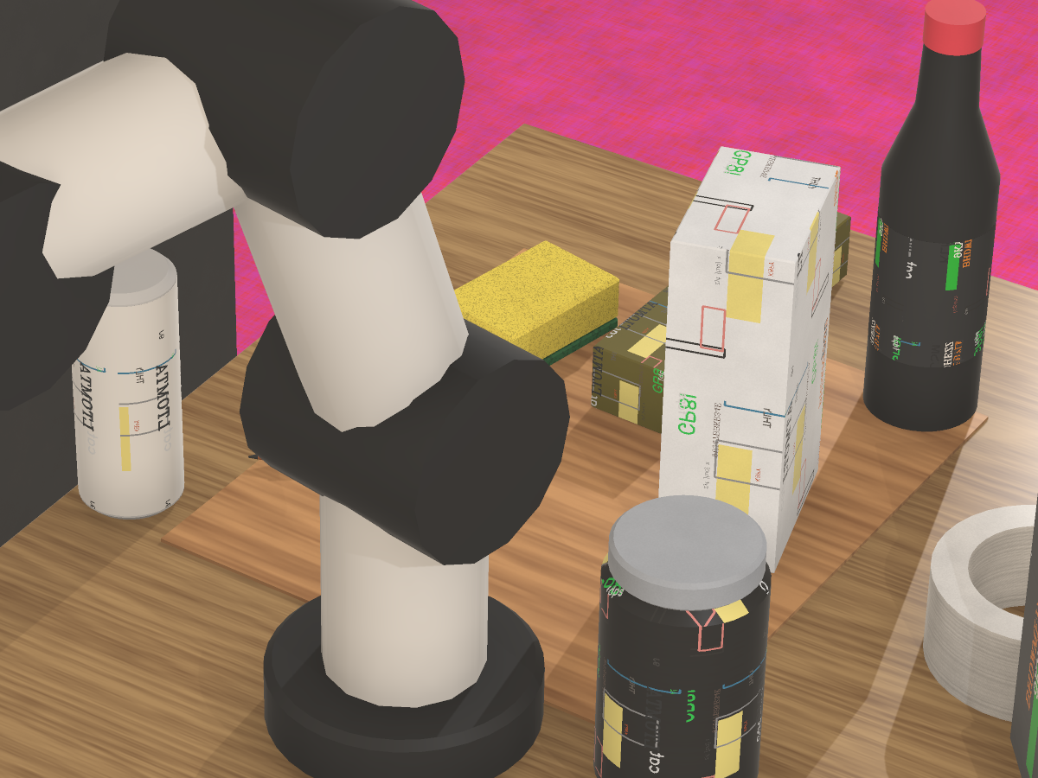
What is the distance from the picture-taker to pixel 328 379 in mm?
1679

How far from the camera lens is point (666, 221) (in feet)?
7.27

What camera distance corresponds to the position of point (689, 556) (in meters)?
1.73

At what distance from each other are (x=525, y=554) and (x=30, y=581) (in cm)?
24.3

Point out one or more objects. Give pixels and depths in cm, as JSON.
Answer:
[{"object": "bottle", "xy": [935, 237], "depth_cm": 197.8}, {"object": "sponge", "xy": [543, 302], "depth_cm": 208.1}]

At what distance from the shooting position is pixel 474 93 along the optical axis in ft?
12.24

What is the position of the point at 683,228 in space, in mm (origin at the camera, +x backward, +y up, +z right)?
(-1861, 76, 78)

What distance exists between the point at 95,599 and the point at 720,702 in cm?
34.3

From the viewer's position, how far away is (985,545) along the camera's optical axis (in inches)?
74.48

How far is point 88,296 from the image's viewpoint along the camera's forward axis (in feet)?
5.24

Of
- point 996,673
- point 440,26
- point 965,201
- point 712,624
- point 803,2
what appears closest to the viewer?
point 440,26

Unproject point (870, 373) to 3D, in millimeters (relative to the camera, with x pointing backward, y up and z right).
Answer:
(-2048, 8, 182)

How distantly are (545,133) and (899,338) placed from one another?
350 millimetres

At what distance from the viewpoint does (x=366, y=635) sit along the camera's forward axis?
5.823ft

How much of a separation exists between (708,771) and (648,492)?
26.1 centimetres

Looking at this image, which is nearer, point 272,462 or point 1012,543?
point 272,462

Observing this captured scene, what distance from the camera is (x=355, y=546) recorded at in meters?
1.75

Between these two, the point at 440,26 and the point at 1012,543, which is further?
the point at 1012,543
